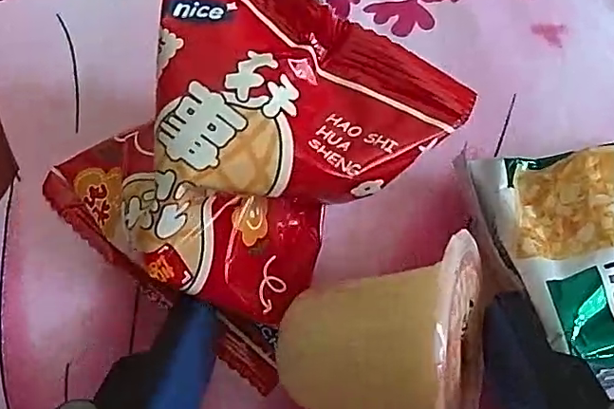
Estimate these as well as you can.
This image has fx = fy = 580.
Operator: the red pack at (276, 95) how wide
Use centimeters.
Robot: 5.2 cm
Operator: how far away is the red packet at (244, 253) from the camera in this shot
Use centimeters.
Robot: 11.0 cm
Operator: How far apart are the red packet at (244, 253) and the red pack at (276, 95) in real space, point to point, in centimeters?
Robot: 3.2 cm
